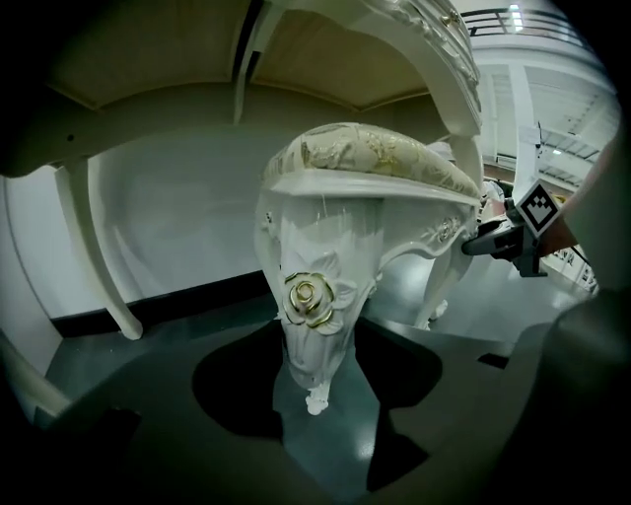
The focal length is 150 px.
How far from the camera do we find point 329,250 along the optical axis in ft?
0.219

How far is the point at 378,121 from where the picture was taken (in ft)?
1.643

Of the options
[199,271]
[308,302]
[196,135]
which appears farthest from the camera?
[199,271]

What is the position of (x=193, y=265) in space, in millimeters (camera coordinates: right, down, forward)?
(-378, 47, 378)

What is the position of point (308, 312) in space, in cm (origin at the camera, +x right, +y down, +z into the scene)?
(-0.4, 2.9, 6.6)

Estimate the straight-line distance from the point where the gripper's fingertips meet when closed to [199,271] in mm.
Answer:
469

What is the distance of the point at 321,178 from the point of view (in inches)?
2.36

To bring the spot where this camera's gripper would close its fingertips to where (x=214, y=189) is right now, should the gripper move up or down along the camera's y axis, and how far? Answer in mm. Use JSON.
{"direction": "up", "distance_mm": 223}

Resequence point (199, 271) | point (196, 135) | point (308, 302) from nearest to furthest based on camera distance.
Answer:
1. point (308, 302)
2. point (196, 135)
3. point (199, 271)

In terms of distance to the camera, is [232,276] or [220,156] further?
[232,276]

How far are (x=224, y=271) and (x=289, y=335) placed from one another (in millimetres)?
458

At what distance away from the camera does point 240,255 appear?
0.445 metres

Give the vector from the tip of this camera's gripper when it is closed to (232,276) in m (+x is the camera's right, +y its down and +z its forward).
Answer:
(-0.289, 0.033, 0.338)

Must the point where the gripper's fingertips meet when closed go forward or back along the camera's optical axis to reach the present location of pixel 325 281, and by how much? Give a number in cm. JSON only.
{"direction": "back", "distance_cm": 4.3}

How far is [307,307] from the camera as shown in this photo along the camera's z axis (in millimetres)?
66

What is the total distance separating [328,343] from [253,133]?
1.673 ft

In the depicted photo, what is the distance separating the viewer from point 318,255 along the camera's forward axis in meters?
0.067

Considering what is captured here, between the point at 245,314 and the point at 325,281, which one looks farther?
the point at 245,314

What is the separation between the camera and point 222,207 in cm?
37.8

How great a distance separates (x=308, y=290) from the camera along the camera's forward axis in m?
0.066

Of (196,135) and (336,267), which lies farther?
(196,135)

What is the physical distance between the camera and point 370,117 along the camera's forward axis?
1.575 ft

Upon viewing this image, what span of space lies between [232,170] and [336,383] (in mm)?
600

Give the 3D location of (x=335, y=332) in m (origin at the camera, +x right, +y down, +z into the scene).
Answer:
(0.009, 0.041, 0.069)

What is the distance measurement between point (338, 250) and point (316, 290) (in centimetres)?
2.1

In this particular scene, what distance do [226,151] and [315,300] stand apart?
471 mm

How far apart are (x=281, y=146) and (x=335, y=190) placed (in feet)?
1.495
